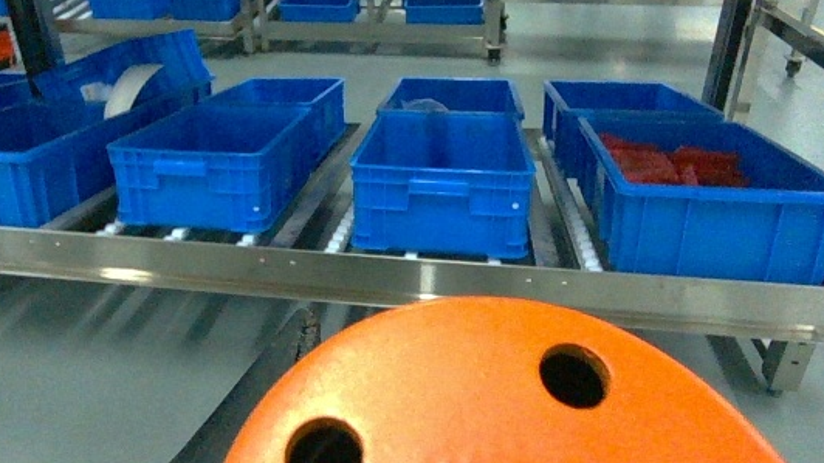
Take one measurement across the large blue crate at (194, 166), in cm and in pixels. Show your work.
Real span: about 45.2 cm
Edge pixels: (113, 164), (308, 171)
Apparent span = sqrt((308 - 113)^2 + (171 - 164)^2) = 195 px
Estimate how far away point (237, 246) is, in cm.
114.2
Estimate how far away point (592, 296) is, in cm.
105.5
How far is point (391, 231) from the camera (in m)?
1.146
